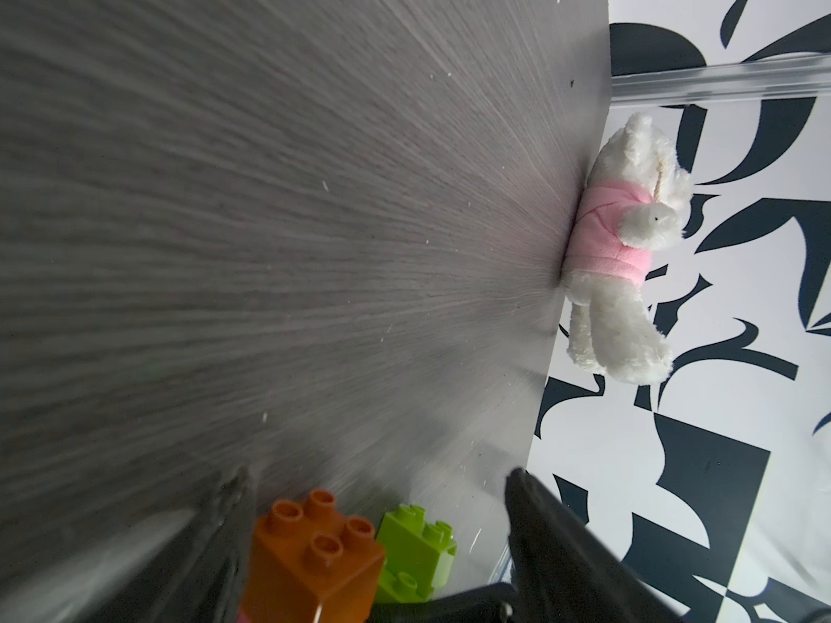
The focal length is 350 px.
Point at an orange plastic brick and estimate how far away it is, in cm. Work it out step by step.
Location: (316, 556)
Edges: (250, 556), (384, 556)
Span in the image = 384 - 250 = 134 px
Actual span: about 3.6 cm
Depth = focal length * actual span / span in the image = 350 * 3.6 / 134 = 9.4 cm
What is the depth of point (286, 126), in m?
0.083
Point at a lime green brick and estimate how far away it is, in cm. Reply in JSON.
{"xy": [420, 543], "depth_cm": 15.7}
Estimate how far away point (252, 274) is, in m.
0.084
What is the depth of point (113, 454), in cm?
6.7
